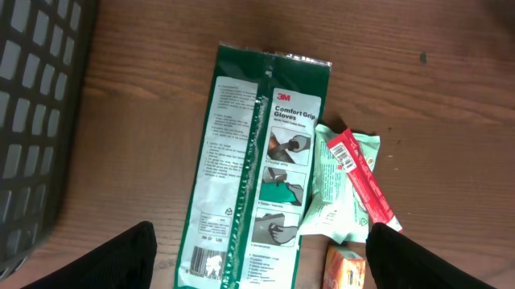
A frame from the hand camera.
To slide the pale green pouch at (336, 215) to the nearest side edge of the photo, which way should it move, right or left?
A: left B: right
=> B
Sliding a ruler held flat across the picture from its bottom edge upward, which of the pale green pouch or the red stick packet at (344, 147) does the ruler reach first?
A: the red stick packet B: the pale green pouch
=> B
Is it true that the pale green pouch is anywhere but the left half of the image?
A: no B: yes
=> B
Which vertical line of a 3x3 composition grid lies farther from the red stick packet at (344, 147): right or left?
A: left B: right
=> A
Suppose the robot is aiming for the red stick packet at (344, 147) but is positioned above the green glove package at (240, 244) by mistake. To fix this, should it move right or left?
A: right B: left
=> A
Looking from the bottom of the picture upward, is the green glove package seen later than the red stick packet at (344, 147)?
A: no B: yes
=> A
